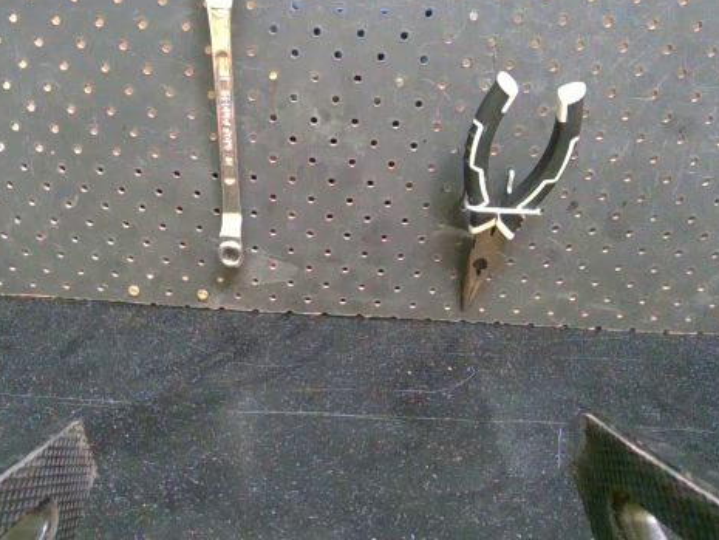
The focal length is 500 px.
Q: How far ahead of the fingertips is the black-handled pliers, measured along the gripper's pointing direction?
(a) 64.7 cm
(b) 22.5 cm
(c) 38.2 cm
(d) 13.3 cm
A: b
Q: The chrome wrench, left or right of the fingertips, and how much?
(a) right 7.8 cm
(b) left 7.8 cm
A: b
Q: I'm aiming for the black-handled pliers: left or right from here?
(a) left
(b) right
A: b
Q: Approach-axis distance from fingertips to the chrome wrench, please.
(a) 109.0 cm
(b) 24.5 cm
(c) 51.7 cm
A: b
